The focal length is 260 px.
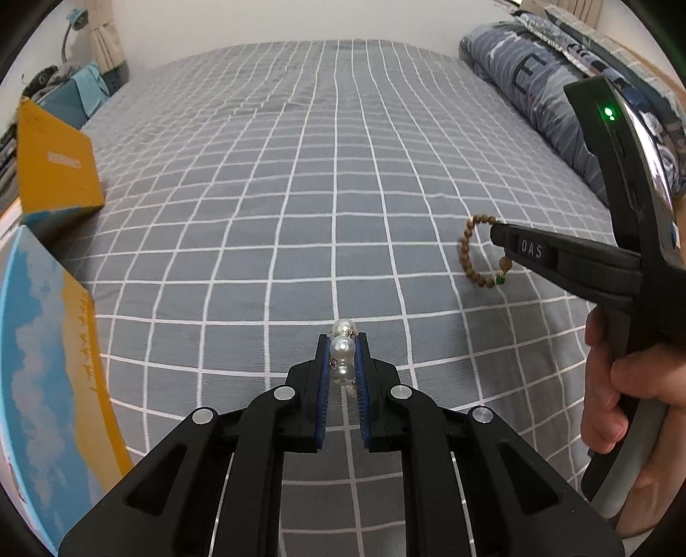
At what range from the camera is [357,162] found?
0.307m

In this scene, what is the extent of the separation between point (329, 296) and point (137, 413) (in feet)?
0.592

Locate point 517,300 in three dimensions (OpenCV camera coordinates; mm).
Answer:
(163, 18, 205)

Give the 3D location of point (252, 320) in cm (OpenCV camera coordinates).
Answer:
(-6.4, 2.8, 18.3)

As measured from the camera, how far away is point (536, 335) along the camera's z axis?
0.616 feet

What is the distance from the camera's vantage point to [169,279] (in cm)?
19.6

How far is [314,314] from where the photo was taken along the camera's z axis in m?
0.188

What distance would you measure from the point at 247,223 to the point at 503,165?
408mm

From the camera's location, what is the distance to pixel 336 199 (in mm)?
261

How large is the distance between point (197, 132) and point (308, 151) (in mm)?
236

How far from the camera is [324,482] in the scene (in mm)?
129

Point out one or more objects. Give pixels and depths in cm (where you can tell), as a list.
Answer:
- bracelet (470, 253)
- grey checked bedspread (300, 214): 24.6 cm
- orange box (56, 172)

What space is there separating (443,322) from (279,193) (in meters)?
0.205

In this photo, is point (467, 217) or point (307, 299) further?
point (467, 217)

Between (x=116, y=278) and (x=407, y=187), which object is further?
(x=407, y=187)

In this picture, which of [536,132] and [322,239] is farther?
[536,132]

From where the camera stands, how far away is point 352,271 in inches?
8.31

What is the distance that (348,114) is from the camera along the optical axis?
0.406 m
